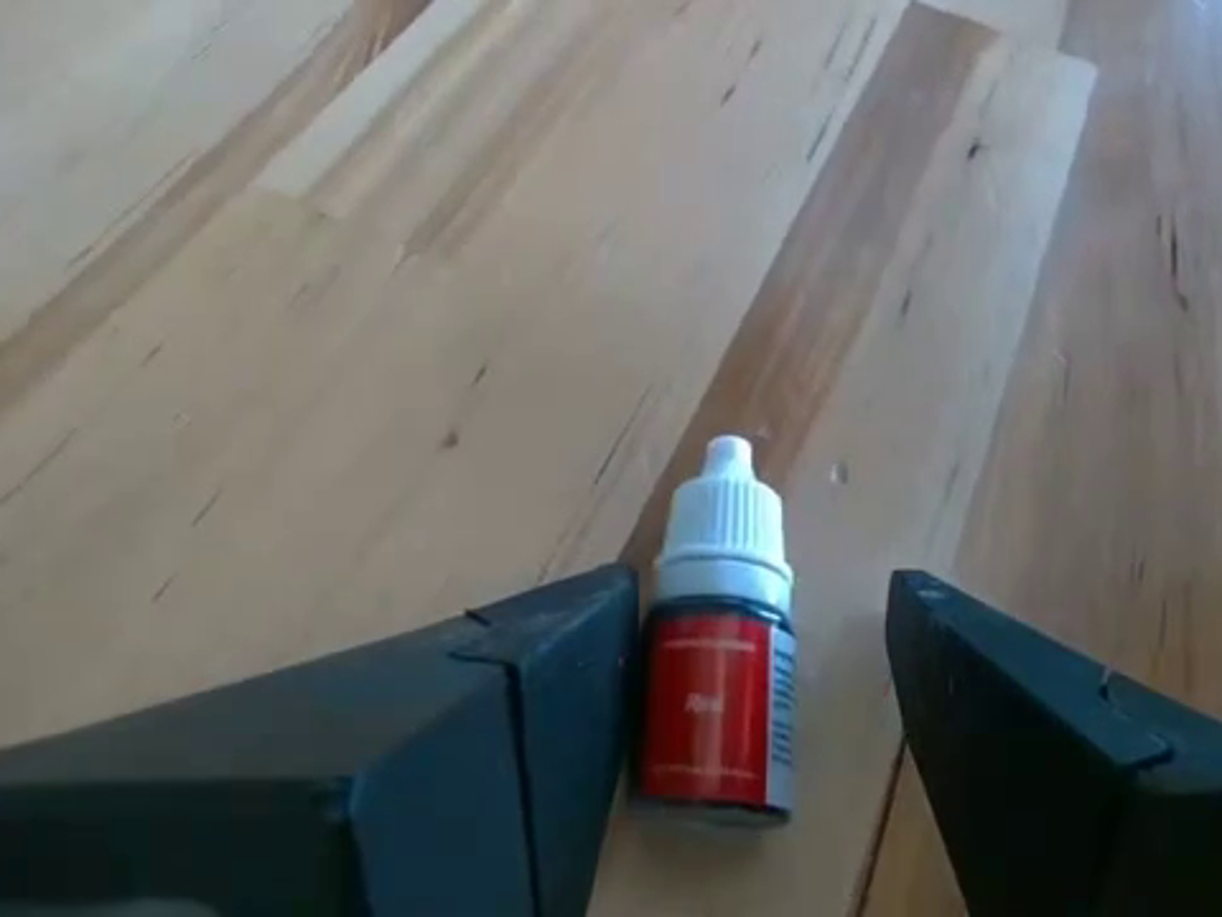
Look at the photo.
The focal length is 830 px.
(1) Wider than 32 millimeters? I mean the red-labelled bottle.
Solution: no
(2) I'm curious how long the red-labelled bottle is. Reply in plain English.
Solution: The actual length of the red-labelled bottle is close to 50 millimeters.
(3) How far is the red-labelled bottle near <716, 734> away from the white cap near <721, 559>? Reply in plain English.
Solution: Going straight from the red-labelled bottle near <716, 734> to the white cap near <721, 559> covers 20 millimeters.
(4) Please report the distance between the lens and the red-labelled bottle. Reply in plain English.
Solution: The camera's distance to the red-labelled bottle comes out to 91 millimeters.
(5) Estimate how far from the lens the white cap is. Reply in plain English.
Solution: From where the picture was taken, the white cap is about 100 millimeters away.
